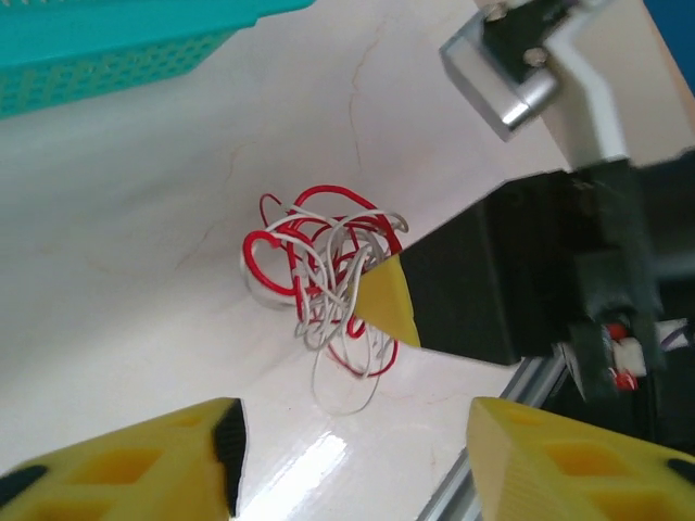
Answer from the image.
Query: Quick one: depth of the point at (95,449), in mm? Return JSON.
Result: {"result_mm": 70}
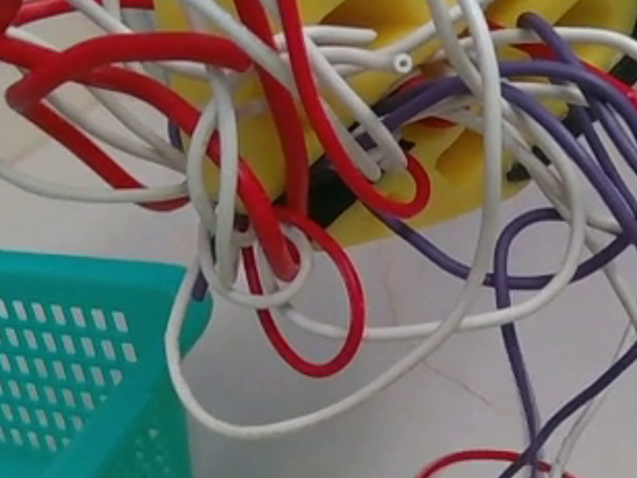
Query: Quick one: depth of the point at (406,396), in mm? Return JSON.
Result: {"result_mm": 373}
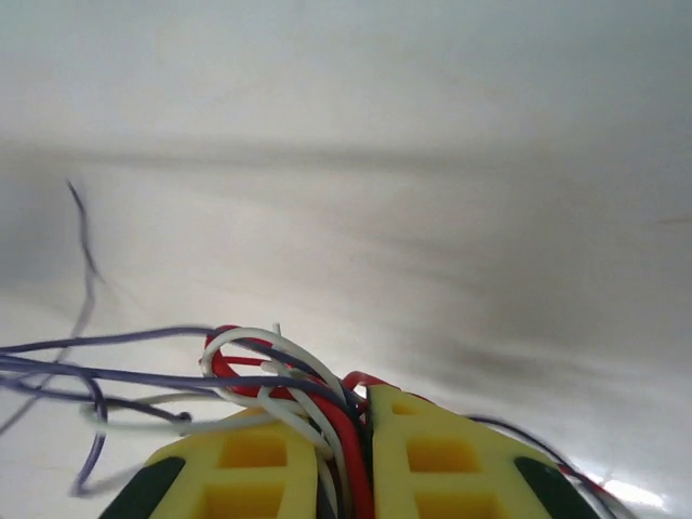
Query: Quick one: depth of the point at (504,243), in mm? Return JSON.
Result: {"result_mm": 137}
